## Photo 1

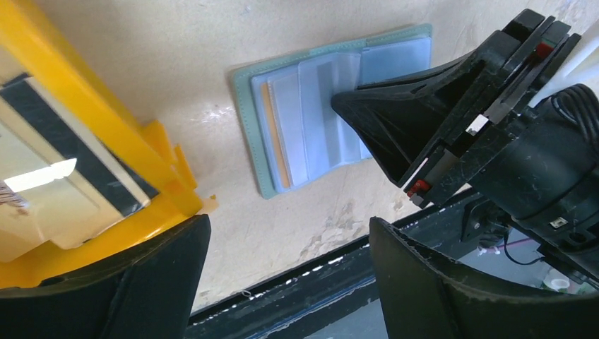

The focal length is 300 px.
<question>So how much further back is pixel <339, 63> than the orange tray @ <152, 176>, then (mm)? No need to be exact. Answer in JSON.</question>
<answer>{"answer_mm": 99}</answer>
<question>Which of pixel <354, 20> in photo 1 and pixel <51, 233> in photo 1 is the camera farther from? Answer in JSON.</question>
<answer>{"answer": "pixel <354, 20> in photo 1"}</answer>
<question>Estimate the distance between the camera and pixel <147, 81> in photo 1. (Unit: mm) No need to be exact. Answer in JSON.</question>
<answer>{"answer_mm": 174}</answer>
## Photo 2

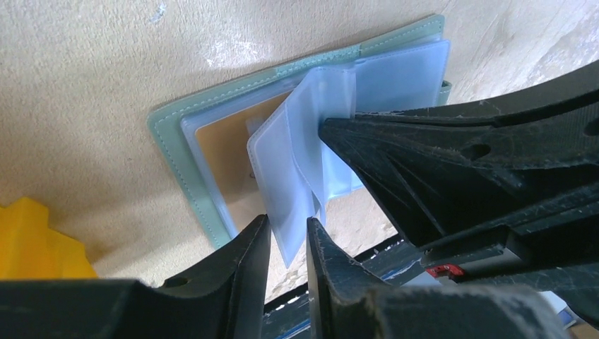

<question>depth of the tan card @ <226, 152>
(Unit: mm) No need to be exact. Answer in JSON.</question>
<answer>{"answer_mm": 148}</answer>
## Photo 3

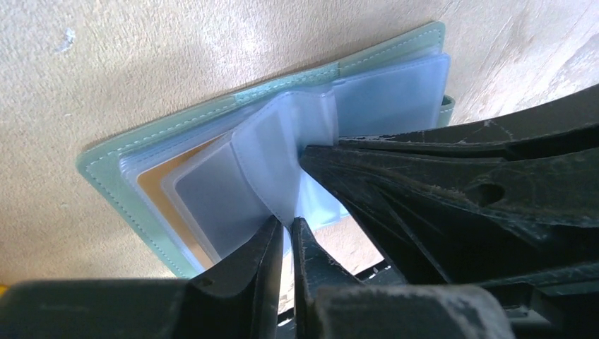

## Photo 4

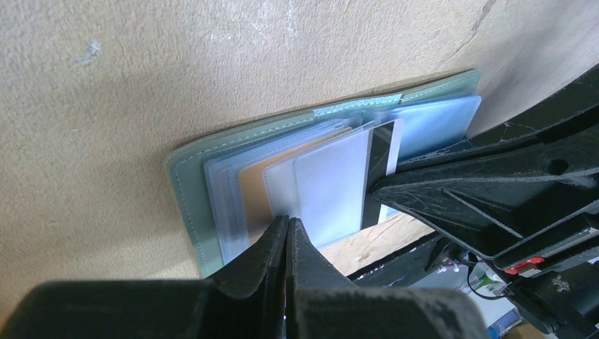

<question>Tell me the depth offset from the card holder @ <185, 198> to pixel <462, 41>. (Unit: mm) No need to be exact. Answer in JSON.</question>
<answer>{"answer_mm": 24}</answer>
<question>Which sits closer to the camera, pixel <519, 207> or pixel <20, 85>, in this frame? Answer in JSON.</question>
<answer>{"answer": "pixel <20, 85>"}</answer>
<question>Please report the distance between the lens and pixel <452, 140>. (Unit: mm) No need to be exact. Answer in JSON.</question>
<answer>{"answer_mm": 174}</answer>
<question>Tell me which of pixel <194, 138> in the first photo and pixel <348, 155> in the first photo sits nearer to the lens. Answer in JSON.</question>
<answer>{"answer": "pixel <194, 138> in the first photo"}</answer>
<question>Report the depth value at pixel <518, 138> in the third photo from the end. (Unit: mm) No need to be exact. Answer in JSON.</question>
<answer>{"answer_mm": 98}</answer>
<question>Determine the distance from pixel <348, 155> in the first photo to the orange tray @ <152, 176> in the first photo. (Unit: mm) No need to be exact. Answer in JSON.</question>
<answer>{"answer_mm": 175}</answer>
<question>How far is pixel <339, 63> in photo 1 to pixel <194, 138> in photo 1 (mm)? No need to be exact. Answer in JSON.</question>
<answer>{"answer_mm": 116}</answer>
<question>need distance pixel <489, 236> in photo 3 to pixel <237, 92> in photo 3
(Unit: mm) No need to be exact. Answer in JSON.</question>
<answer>{"answer_mm": 102}</answer>
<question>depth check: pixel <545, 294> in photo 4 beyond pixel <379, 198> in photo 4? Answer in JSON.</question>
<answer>{"answer": true}</answer>
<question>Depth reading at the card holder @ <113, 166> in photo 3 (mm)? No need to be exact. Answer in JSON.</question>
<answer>{"answer_mm": 110}</answer>
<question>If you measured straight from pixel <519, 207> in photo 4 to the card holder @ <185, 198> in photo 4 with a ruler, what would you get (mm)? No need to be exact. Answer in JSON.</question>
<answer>{"answer_mm": 163}</answer>
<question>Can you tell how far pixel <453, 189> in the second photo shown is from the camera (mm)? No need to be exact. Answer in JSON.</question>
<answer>{"answer_mm": 128}</answer>
